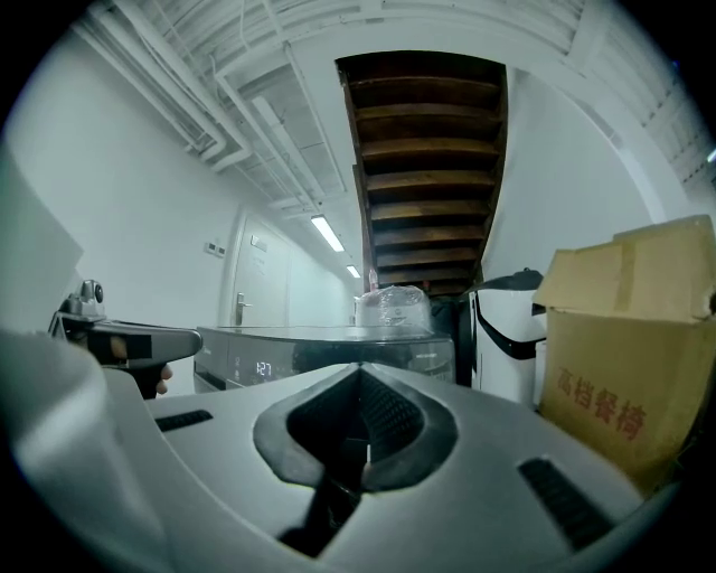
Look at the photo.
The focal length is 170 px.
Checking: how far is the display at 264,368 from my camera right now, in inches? 9.1 in
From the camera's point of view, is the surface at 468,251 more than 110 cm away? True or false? true
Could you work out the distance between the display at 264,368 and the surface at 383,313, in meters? 0.911 m
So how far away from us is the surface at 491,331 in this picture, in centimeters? 83.9 cm
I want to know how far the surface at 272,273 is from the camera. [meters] 2.069 m
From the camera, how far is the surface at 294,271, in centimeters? 261.8 cm
